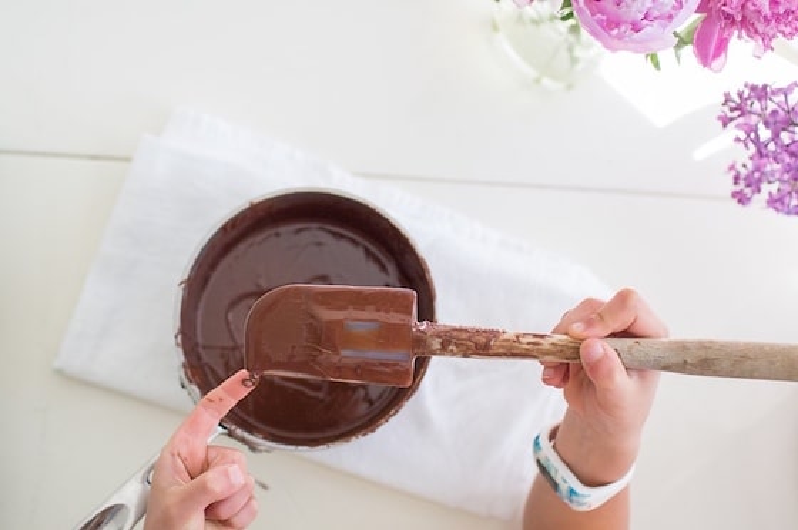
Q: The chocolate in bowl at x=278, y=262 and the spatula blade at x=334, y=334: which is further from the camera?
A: The chocolate in bowl
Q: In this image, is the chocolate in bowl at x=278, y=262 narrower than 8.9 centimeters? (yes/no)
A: No
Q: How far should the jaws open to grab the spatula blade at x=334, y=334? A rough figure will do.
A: 5 centimeters
